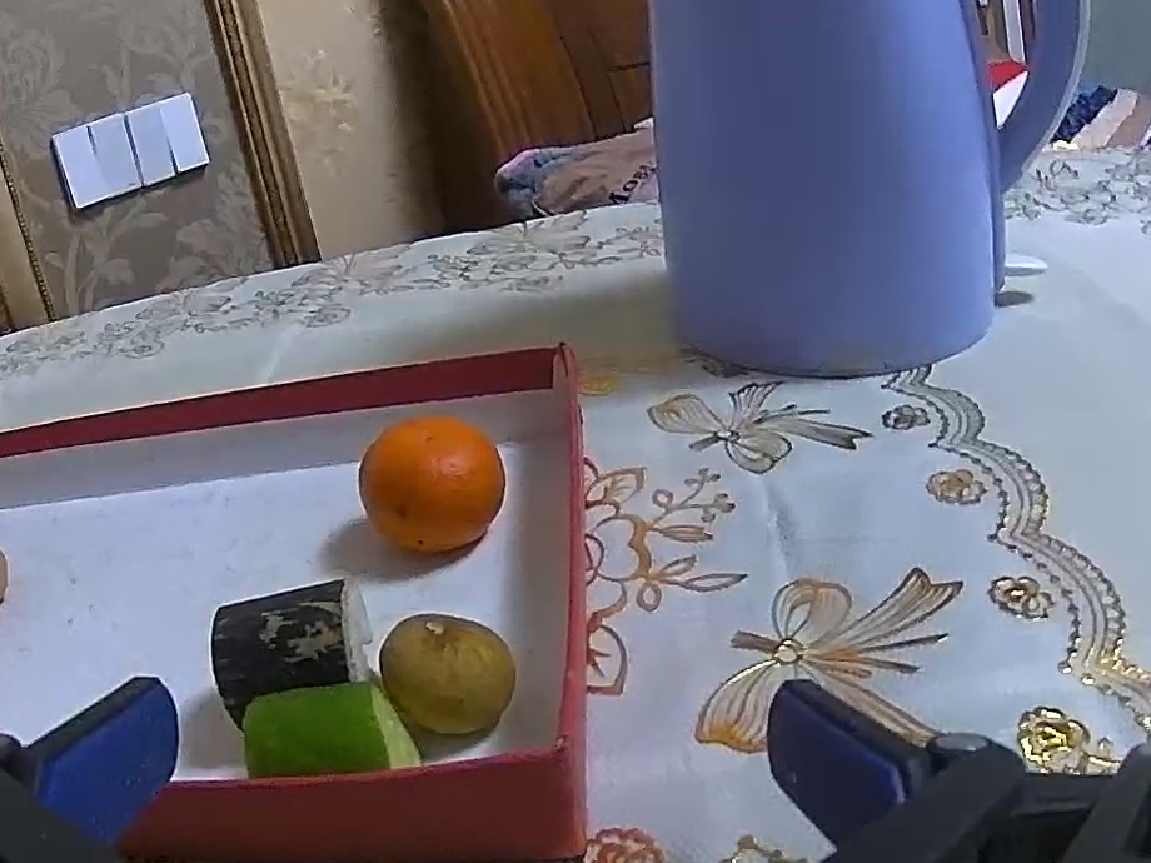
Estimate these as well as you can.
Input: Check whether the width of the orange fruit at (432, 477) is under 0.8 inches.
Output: No
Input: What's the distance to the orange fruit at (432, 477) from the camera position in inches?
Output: Approx. 10.5 inches
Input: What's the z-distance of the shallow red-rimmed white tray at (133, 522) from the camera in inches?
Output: Approx. 13.5 inches
